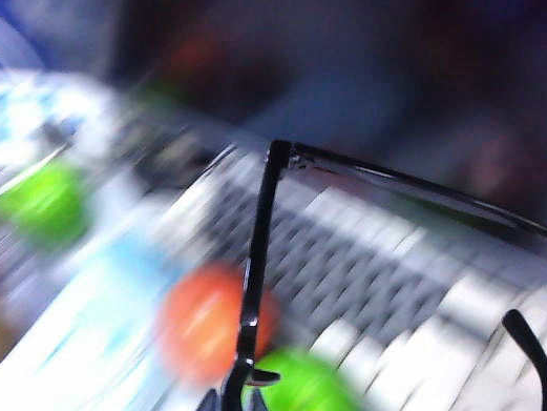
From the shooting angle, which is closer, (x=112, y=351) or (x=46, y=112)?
(x=112, y=351)

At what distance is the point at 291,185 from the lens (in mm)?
422

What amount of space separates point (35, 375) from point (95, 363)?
0.048m

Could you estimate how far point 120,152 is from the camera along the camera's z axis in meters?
0.527

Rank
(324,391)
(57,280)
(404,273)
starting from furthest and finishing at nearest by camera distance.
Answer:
1. (57,280)
2. (404,273)
3. (324,391)

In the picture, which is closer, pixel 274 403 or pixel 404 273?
pixel 274 403

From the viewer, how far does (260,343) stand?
30.9cm

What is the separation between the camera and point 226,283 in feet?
1.043

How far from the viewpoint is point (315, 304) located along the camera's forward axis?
1.148ft

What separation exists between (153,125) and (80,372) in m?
0.238

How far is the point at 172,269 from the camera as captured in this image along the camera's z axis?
402mm

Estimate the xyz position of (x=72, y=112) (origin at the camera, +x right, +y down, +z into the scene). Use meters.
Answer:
(-0.220, -0.101, 0.528)

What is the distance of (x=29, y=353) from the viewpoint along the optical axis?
1.235 ft

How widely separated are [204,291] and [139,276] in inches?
4.21

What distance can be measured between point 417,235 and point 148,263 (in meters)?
0.223

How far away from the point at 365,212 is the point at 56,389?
26.8cm

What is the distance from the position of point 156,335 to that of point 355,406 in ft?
0.522

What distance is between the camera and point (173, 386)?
0.356m

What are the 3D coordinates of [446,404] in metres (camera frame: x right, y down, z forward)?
(0.106, 0.121, 0.292)

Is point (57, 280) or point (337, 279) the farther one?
point (57, 280)

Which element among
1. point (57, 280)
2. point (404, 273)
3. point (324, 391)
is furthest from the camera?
point (57, 280)

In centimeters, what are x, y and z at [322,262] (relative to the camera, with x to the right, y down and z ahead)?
(3.8, 4.4, 36.8)

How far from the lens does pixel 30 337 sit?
383 mm
